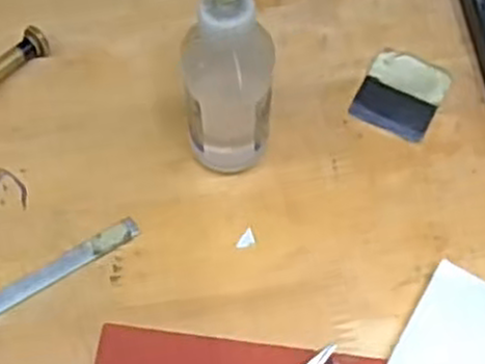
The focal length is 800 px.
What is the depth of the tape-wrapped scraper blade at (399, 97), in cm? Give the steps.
Edges: (419, 58), (383, 131)
Actual size ≈ 3.6 cm
Apparent size = √((419 − 383)² + (131 − 58)²) = 81 px
Depth = focal length × actual size / apparent size = 800 × 3.6 / 81 = 35.6 cm
